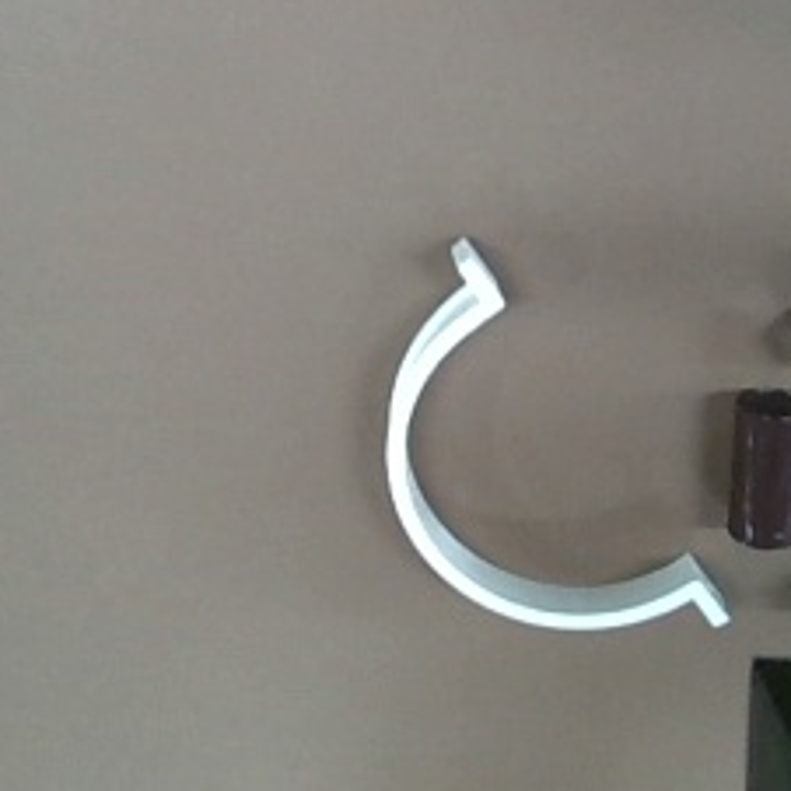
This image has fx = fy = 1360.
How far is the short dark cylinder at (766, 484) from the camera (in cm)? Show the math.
Actual size: about 6.6 cm
Opposite edges: (762, 548), (773, 391)
Size in pixels = sqrt((773 - 762)^2 + (548 - 391)^2) = 157 px
Distance from the camera = focal length * actual size / size in pixels = 1360 * 6.6 / 157 = 57.2 cm
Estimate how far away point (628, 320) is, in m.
0.564
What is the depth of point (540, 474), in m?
0.583
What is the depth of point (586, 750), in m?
0.619
